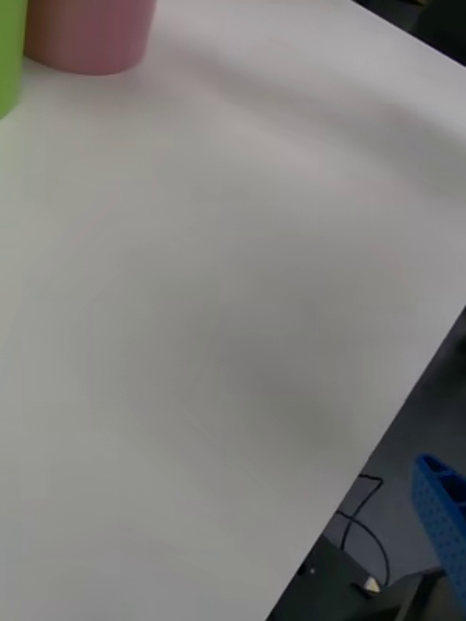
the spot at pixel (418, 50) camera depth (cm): 87.6
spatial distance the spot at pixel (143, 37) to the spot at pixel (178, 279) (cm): 30.0
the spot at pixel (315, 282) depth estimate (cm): 49.3
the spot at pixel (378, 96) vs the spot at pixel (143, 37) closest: spot at pixel (143, 37)
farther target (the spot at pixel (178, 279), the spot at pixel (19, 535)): spot at pixel (178, 279)
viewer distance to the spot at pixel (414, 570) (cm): 123.0
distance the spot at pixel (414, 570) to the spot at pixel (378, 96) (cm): 93.3
